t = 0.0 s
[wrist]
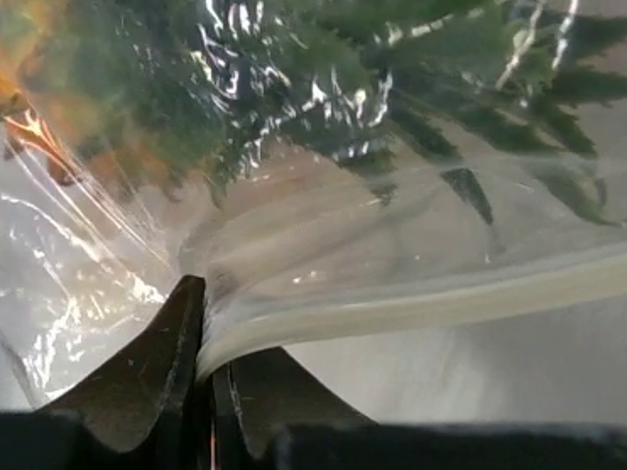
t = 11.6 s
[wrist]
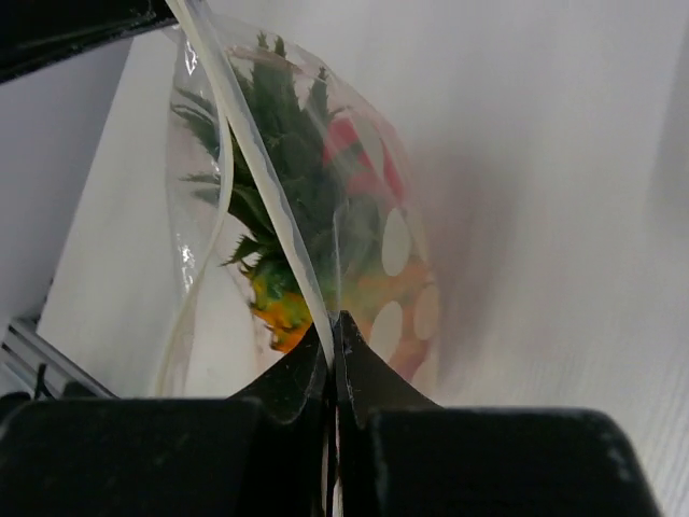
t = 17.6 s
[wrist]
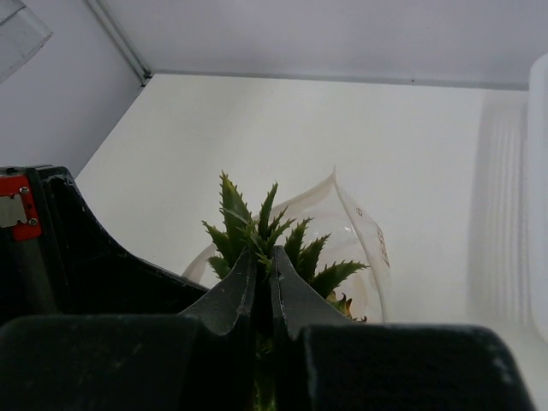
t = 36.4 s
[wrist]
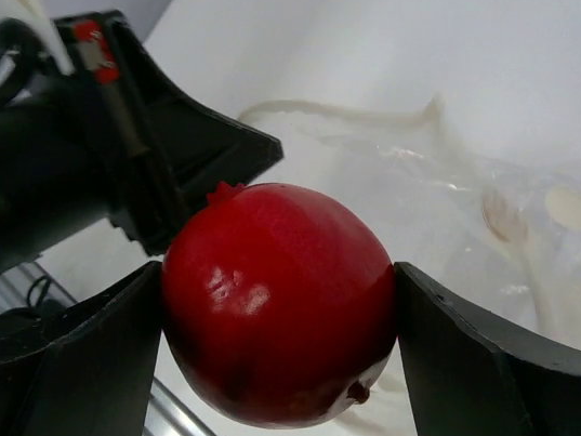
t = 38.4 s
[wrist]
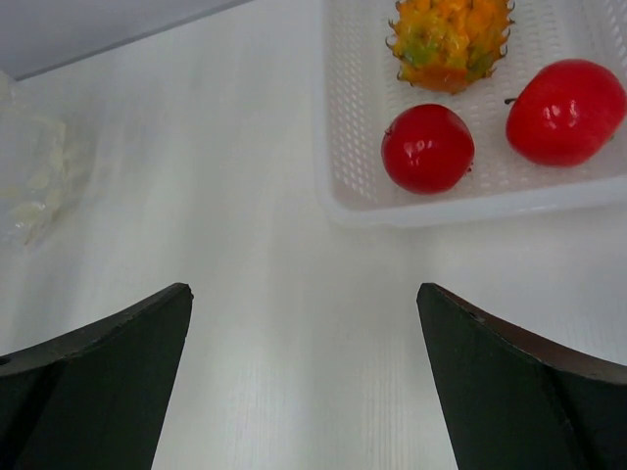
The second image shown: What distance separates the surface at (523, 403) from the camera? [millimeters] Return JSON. {"estimate_mm": 297}
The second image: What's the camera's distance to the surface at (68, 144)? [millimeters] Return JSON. {"estimate_mm": 658}
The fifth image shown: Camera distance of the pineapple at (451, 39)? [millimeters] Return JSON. {"estimate_mm": 309}
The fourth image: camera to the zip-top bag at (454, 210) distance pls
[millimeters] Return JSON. {"estimate_mm": 396}
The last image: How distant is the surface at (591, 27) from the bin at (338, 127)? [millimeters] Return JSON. {"estimate_mm": 248}
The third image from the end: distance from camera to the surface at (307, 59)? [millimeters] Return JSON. {"estimate_mm": 612}
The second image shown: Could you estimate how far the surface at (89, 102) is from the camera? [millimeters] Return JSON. {"estimate_mm": 666}
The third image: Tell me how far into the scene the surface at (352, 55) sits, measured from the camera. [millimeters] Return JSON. {"estimate_mm": 571}
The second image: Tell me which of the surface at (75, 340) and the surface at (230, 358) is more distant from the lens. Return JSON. {"estimate": "surface at (75, 340)"}
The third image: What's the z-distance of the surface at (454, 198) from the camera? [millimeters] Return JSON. {"estimate_mm": 428}
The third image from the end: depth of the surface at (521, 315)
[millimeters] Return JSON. {"estimate_mm": 341}
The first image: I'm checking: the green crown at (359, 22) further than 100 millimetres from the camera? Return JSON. {"estimate": true}
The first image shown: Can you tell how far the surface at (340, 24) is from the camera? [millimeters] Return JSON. {"estimate_mm": 131}
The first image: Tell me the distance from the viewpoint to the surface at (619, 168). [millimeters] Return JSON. {"estimate_mm": 136}
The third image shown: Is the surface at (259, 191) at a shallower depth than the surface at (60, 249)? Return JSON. {"estimate": false}
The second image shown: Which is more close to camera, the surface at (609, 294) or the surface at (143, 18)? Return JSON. {"estimate": "surface at (143, 18)"}
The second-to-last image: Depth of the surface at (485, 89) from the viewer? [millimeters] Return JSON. {"estimate_mm": 419}
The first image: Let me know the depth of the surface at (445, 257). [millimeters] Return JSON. {"estimate_mm": 149}
